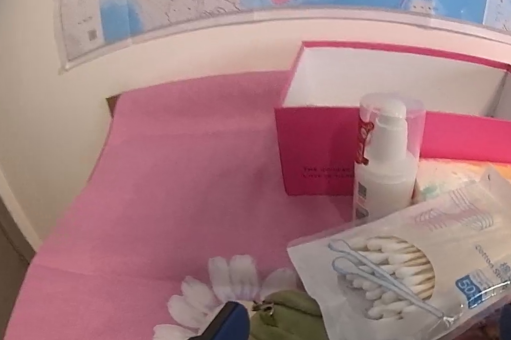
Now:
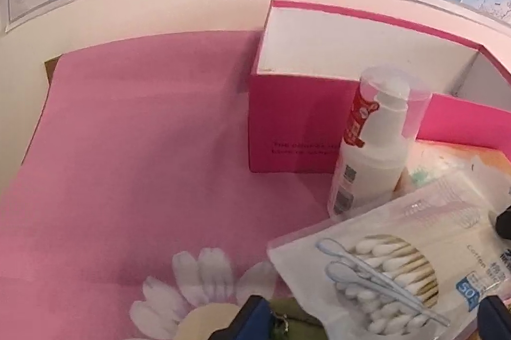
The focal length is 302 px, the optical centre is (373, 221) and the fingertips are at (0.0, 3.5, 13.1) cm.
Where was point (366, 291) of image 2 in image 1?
[366, 281]
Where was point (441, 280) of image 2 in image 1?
[439, 276]
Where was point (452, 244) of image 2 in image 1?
[458, 245]
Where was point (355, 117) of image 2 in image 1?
[359, 138]
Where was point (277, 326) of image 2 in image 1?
[263, 311]
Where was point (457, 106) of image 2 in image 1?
[469, 122]
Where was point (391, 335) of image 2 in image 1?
[383, 320]
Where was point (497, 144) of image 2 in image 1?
out of view
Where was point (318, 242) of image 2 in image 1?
[330, 242]
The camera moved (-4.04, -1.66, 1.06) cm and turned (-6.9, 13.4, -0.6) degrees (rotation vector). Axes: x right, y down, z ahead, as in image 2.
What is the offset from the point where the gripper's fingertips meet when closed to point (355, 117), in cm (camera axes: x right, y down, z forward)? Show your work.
Same point in image 1: (359, 138)
Lens distortion: small
Corrected for the turn = (359, 138) rotated by (6.9, -13.4, 0.6) degrees = (285, 92)
Shift in x = 285 - 355 = -70 px
Pixels from centre = 285 - 373 = -88 px
Depth = (focal length * move right - pixels from centre * move ahead) / shift = (302 * (-4.04) - (-88) * 1.06) / (-70) = (-1220.08 - (-93.28)) / (-70) = -1126.8 / (-70) = 16.1 cm
Right of the camera ≈ -1.0 cm
Down from the camera ≈ -5.8 cm
From the fingertips = (right, down, depth) - fingertips = (-1.0, -5.8, 16.1) - (0.0, 3.5, 13.1) = (-1.0, -9.3, 3.0) cm
Is that point where the fingertips would close? no
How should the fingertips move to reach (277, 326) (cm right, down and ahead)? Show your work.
Same point in image 1: (263, 311)
Lens distortion: large, but it mostly cancels out here
Corrected for the turn = (263, 311) rotated by (6.9, -13.4, 0.6) degrees = (178, 279)
Shift in x = 178 - 277 = -99 px
Pixels from centre = 178 - 373 = -195 px
Depth = (focal length * move right - pixels from centre * move ahead) / shift = (302 * (-4.04) - (-195) * 1.06) / (-99) = (-1220.08 - (-206.7)) / (-99) = -1013.38 / (-99) = 10.2 cm
Right of the camera ≈ -3.5 cm
Down from the camera ≈ 3.9 cm
From the fingertips = (right, down, depth) - fingertips = (-3.5, 3.9, 10.2) - (0.0, 3.5, 13.1) = (-3.5, 0.4, -2.9) cm
Is that point where the fingertips would close? maybe
